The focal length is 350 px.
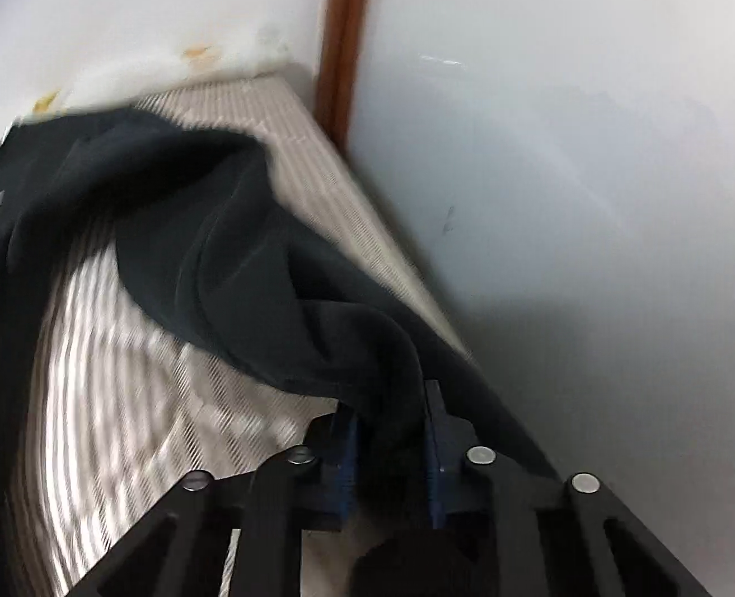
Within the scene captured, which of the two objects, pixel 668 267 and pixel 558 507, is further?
pixel 668 267

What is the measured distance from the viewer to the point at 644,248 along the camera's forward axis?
0.473 feet

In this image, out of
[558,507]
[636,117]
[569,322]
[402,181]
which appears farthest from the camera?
[402,181]

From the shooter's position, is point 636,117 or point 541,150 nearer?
point 636,117

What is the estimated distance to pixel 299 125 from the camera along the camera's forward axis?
0.285 m

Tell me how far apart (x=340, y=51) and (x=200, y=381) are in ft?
1.385

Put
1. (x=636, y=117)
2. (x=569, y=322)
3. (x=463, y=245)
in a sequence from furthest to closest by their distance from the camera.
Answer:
(x=463, y=245), (x=569, y=322), (x=636, y=117)

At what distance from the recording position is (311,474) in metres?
0.071

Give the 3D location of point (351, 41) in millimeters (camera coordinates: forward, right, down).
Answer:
(355, -26, -325)

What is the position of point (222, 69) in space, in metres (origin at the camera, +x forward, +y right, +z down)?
(0.315, -0.172, -0.263)

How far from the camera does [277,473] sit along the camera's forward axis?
0.222ft

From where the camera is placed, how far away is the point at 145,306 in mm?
150

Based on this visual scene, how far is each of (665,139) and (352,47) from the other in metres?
0.383

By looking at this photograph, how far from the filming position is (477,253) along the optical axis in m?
0.275

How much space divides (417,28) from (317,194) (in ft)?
0.734

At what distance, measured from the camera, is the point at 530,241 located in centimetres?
22.0

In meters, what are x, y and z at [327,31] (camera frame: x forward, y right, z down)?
(0.353, -0.059, -0.345)

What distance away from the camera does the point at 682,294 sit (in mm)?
127

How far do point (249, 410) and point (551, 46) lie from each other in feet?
0.882

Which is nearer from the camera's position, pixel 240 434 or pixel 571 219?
pixel 240 434

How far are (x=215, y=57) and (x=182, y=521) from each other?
1.436 ft

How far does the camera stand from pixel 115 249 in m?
0.172

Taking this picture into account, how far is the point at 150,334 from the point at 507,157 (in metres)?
0.251
